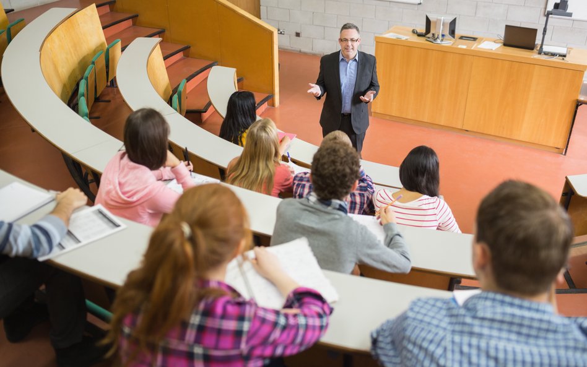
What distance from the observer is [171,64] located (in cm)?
667

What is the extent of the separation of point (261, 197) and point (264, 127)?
484mm

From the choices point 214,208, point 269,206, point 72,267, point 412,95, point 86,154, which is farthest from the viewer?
point 412,95

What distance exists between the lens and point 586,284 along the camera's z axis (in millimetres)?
3461

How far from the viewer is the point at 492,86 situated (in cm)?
569

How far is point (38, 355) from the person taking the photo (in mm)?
2447

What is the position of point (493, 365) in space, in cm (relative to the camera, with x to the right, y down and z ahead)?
(44, 40, 109)

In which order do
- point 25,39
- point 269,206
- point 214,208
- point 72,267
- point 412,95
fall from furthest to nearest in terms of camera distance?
point 412,95
point 25,39
point 269,206
point 72,267
point 214,208

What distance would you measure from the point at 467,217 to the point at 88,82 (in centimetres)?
361

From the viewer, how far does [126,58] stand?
500 cm

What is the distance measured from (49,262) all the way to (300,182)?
54.8 inches

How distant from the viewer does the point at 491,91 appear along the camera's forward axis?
570cm

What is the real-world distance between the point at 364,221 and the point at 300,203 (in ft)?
1.83

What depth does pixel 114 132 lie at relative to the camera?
5016 mm

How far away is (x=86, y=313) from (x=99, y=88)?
3.28 metres

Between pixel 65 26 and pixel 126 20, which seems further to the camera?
pixel 126 20

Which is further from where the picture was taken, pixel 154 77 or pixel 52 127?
pixel 154 77

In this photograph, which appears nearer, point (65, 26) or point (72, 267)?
point (72, 267)

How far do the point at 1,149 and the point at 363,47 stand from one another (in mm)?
5619

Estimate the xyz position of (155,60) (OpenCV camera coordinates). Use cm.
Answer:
(-148, -132, 531)

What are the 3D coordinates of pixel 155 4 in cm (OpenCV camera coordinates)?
(-190, -248, 682)

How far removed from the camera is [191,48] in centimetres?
695

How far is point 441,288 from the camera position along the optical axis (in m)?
2.42
